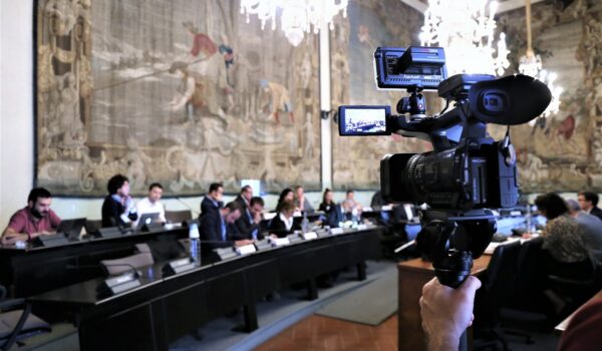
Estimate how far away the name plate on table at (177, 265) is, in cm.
310.4
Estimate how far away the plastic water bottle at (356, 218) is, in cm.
713.5
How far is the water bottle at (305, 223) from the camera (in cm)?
560.5
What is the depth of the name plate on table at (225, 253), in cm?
370.7
